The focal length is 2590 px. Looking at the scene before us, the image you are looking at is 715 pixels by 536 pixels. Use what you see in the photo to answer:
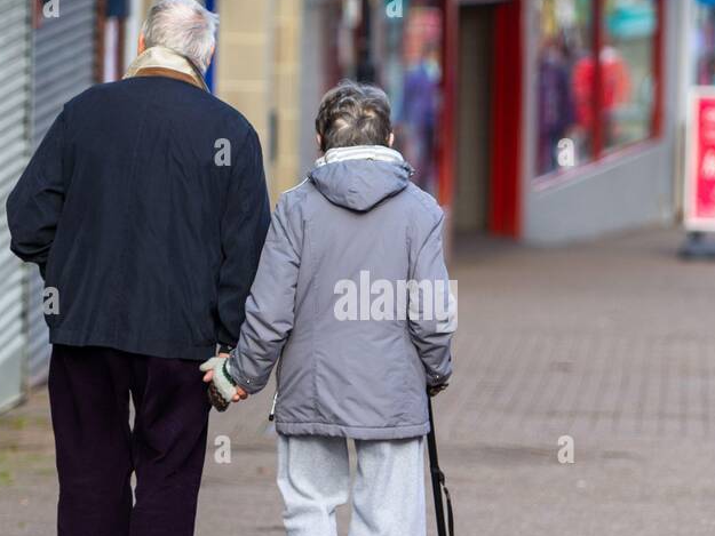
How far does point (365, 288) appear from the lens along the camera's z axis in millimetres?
6706

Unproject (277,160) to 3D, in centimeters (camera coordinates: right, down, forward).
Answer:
(-61, -82, 1993)

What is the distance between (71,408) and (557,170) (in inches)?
775

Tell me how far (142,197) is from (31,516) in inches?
122

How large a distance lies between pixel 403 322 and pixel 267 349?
0.36 metres

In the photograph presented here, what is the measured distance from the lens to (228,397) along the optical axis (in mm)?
6717

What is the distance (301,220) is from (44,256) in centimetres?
70

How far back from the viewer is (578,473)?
1096 centimetres

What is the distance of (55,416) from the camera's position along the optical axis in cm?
694

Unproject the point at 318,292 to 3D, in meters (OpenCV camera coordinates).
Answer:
(-0.10, 0.06, 6.73)

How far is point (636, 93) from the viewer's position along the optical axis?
2909cm

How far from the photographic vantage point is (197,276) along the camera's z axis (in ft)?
22.3

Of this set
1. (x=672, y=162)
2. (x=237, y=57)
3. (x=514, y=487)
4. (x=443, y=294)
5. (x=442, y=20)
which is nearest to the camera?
(x=443, y=294)

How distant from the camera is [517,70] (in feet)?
82.2

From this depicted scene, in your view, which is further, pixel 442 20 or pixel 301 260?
pixel 442 20

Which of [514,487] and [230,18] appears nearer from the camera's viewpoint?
[514,487]

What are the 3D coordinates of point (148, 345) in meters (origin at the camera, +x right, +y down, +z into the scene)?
(-0.54, 0.20, 6.74)

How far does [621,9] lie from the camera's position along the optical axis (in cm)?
2834

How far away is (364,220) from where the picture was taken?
22.2 feet

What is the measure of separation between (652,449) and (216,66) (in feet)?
27.0

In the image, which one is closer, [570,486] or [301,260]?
[301,260]

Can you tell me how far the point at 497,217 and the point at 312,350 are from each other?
1862cm

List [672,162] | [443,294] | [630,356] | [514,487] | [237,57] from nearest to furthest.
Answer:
1. [443,294]
2. [514,487]
3. [630,356]
4. [237,57]
5. [672,162]
